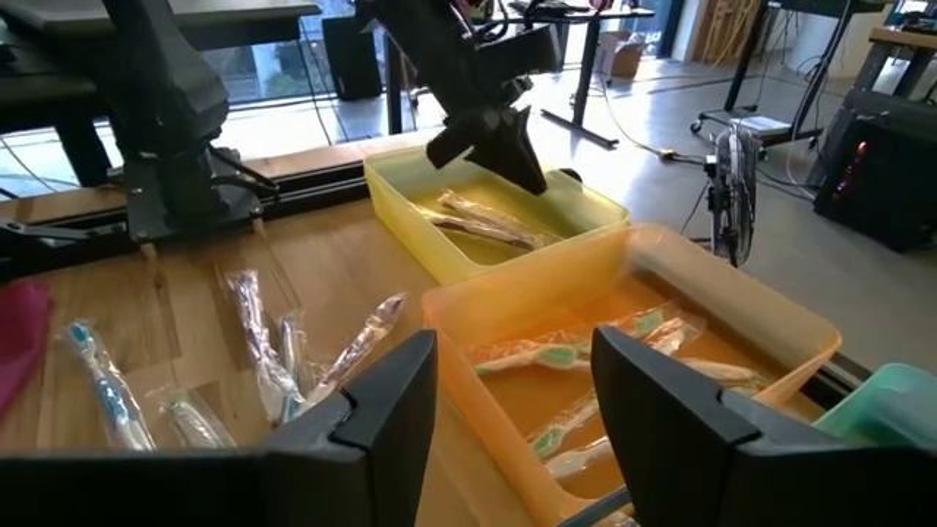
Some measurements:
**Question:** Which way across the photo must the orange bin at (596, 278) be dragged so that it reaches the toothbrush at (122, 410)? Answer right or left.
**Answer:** left

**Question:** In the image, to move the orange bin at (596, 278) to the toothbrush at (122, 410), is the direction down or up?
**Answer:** down

